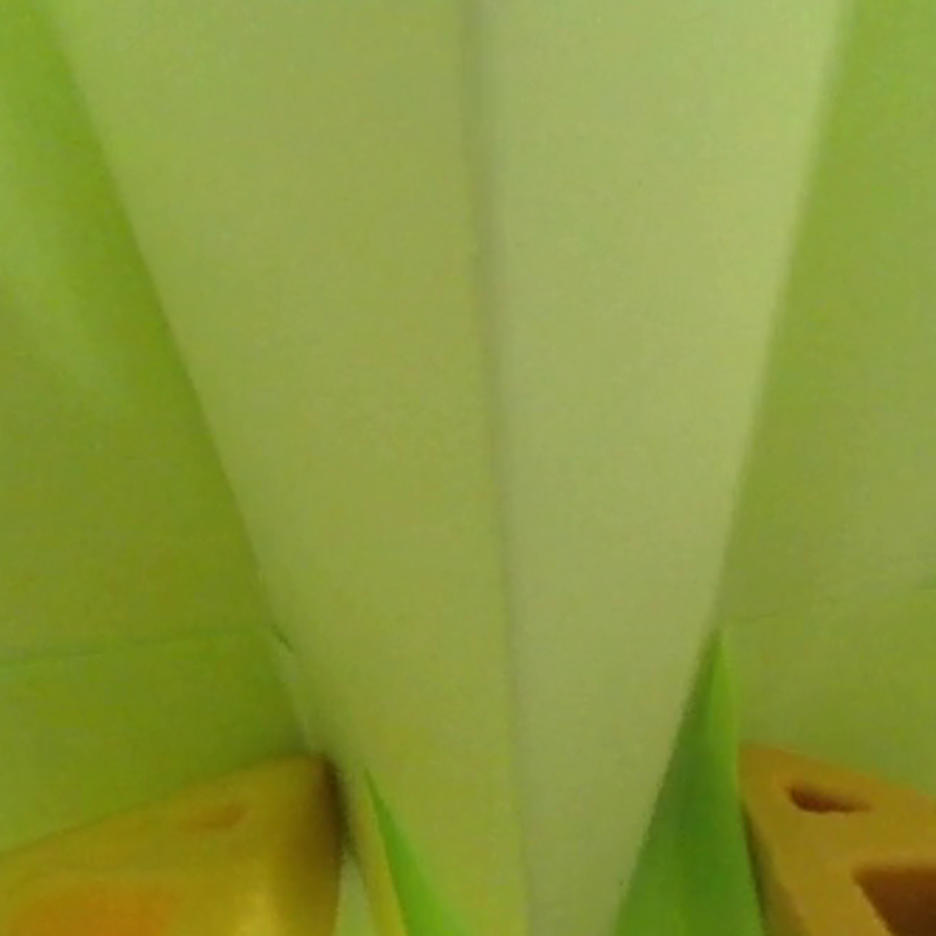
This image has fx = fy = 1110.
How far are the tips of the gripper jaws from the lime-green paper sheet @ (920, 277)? 5.4 cm.
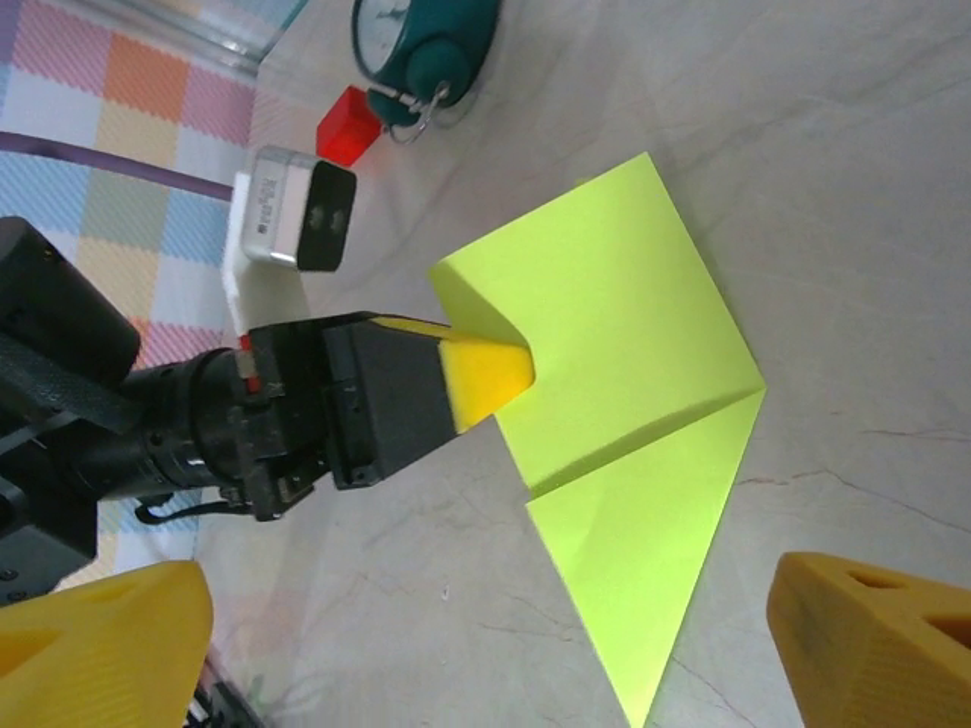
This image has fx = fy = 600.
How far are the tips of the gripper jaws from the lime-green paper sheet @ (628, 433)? 13.8 cm.
